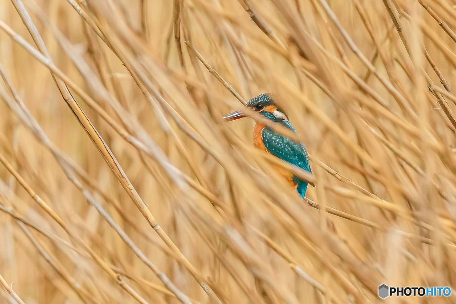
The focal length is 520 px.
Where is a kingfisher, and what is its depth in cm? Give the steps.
Position in the image: (277, 139)
Edge pixels: (251, 99), (307, 188)
Apparent span = sqrt((307 - 251)**2 + (188 - 99)**2) = 105 px
Real span ~ 12.5 cm
Depth = focal length * real span / apparent span = 520 * 12.5 / 105 = 61.9 cm
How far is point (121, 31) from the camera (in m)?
0.36
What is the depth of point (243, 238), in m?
0.41
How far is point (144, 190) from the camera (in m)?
0.85
